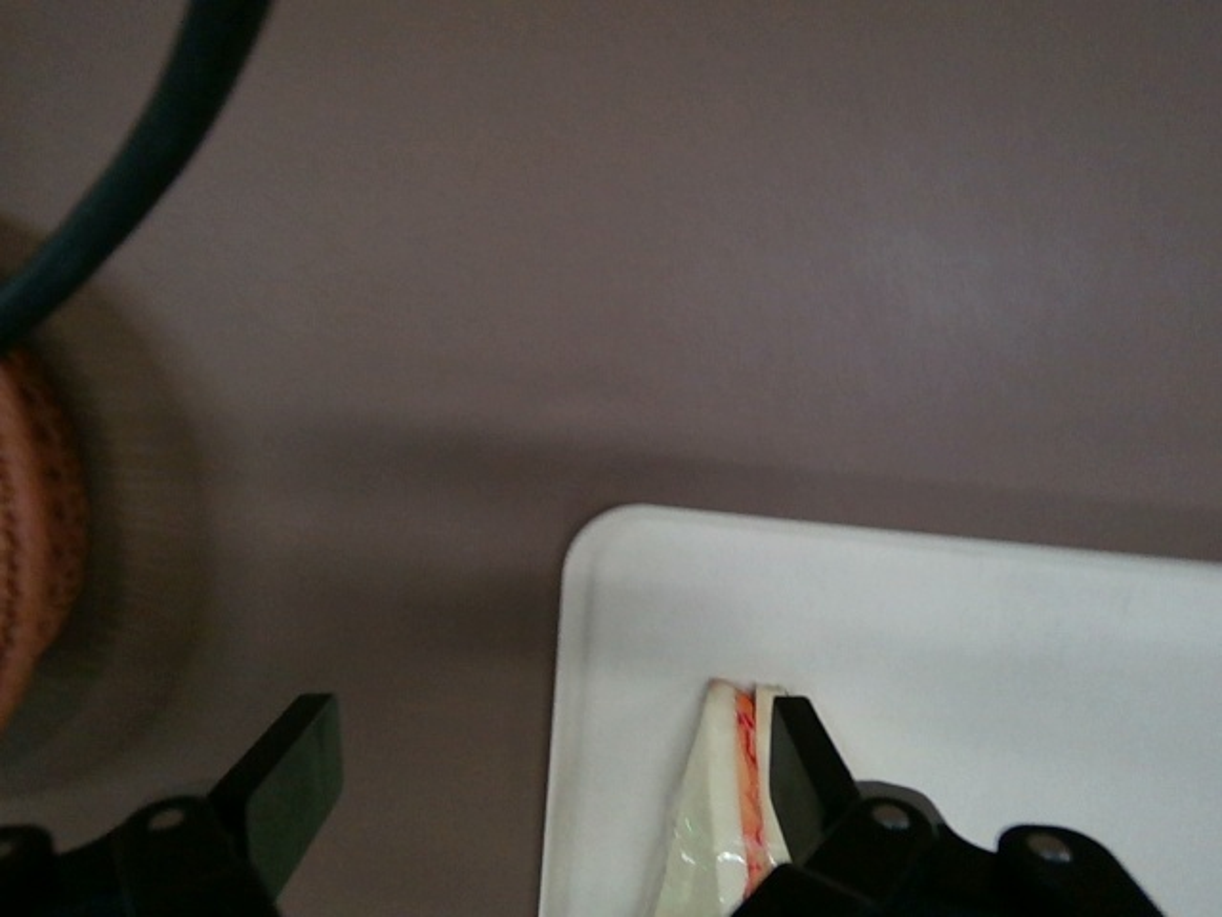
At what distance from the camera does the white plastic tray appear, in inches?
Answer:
12 inches.
